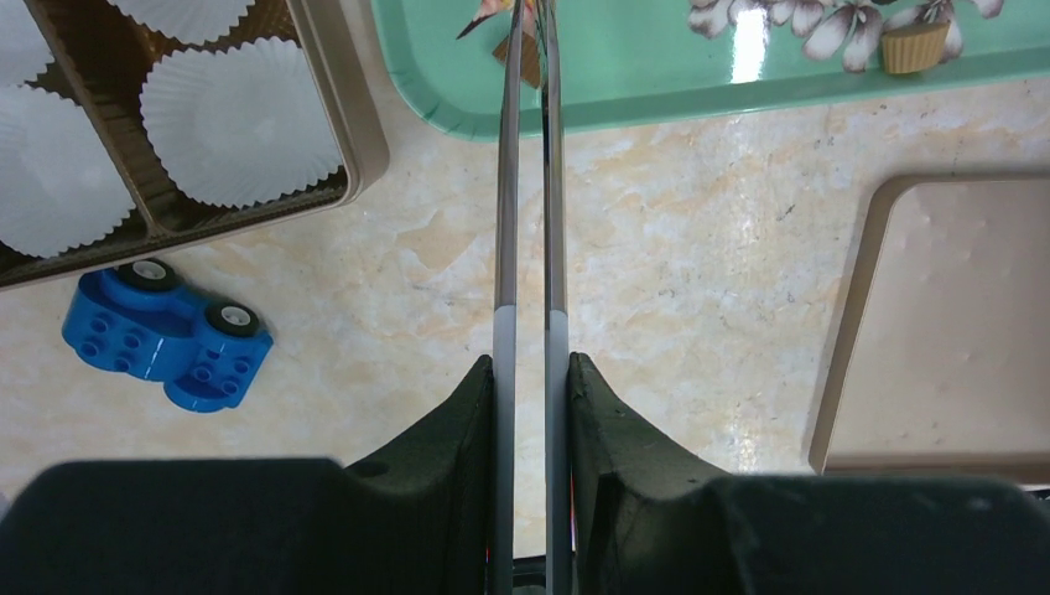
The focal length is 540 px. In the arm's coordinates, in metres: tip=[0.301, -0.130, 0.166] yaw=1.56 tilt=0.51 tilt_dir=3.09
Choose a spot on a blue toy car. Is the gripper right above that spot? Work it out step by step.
Blue toy car: pixel (183, 340)
Where the gripper would land: (526, 236)
Gap right in the image ≈ -0.177 m
Gap up in the image ≈ -0.048 m
Image right, in the arm's axes = (cos(yaw), sin(yaw)) = (cos(1.56), sin(1.56)) = (0.011, 1.000)
Image up, in the arm's axes = (-sin(yaw), cos(yaw)) = (-1.000, 0.011)
Move = gap right · image right + gap up · image up = -0.177 · (0.011, 1.000) + (-0.048) · (-1.000, 0.011) = (0.046, -0.178) m
New position = tip + move = (0.301, -0.130) + (0.046, -0.178) = (0.347, -0.308) m
Length of the move = √(0.046² + (-0.178)²) = 0.184 m
Lined up (within 0.02 m)? 0.184 ≥ 0.02, so no
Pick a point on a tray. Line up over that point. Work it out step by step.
Tray: pixel (646, 73)
Where the gripper would land: (526, 236)
Gap right in the image ≈ 0.057 m
Gap up in the image ≈ 0.083 m
Image right, in the arm's axes = (cos(yaw), sin(yaw)) = (cos(1.56), sin(1.56)) = (0.011, 1.000)
Image up, in the arm's axes = (-sin(yaw), cos(yaw)) = (-1.000, 0.011)
Move = gap right · image right + gap up · image up = 0.057 · (0.011, 1.000) + 0.083 · (-1.000, 0.011) = (-0.082, 0.058) m
New position = tip + move = (0.301, -0.130) + (-0.082, 0.058) = (0.219, -0.072) m
Length of the move = √((-0.082)² + 0.058²) = 0.100 m
Lined up already (within 0.02 m)? 0.100 ≥ 0.02, so no
